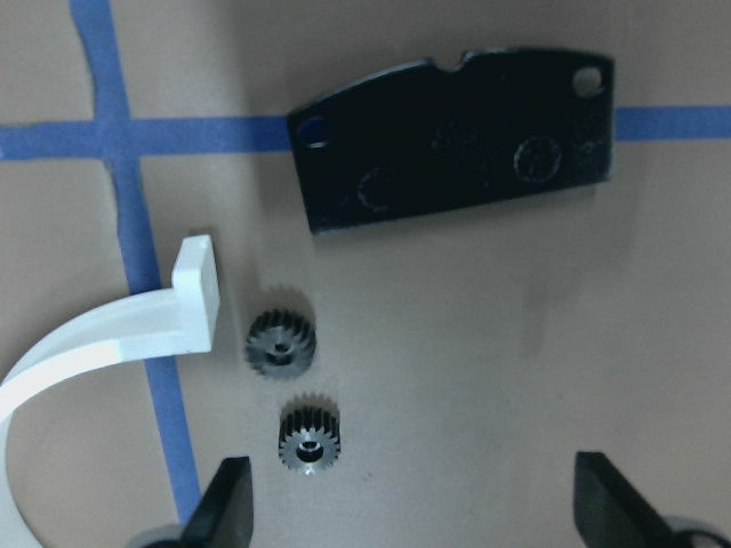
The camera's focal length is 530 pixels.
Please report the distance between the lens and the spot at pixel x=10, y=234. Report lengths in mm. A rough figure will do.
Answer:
About 151 mm.
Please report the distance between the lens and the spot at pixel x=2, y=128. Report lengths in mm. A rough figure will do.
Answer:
About 140 mm.
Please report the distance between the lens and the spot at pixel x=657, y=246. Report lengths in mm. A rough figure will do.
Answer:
About 176 mm.
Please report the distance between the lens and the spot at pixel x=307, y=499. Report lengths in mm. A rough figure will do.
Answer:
About 203 mm.
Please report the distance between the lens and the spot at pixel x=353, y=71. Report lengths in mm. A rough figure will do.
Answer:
About 144 mm.
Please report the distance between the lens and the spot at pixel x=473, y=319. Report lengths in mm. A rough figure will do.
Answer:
About 179 mm.
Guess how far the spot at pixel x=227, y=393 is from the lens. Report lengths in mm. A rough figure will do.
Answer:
About 180 mm.
